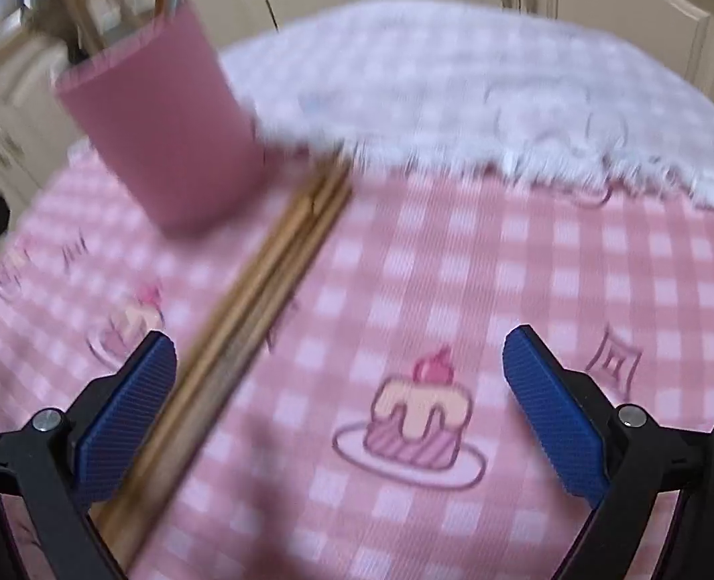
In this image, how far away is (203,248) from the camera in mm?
207

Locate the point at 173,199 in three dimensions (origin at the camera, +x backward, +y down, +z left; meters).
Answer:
(-0.193, -0.044, 0.093)

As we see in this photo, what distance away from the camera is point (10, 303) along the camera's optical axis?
0.219 metres

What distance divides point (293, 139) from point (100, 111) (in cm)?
10.9

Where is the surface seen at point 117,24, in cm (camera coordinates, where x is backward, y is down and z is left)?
(-16.0, -13.6, 13.0)

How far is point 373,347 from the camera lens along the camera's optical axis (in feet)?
0.533

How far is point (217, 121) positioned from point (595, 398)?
189 mm

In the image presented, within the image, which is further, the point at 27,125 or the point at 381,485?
the point at 27,125

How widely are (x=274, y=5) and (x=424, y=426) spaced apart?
1.238 metres

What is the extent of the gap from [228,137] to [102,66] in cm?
7.8

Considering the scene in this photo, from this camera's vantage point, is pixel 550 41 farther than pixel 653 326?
Yes

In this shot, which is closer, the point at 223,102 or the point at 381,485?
the point at 381,485

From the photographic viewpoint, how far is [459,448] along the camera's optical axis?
137mm

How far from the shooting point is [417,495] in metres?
0.132

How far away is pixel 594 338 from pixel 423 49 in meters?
0.221

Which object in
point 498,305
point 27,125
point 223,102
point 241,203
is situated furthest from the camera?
point 27,125

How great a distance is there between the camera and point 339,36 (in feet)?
0.926

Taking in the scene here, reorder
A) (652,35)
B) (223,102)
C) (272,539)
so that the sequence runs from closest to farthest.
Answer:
(272,539) → (223,102) → (652,35)

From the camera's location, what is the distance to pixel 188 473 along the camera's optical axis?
0.150m

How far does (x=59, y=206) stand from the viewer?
25.9 cm

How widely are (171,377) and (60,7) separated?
19.9cm

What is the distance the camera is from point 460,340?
0.512 feet

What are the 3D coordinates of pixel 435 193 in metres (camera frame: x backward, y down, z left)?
(-0.192, -0.045, -0.038)
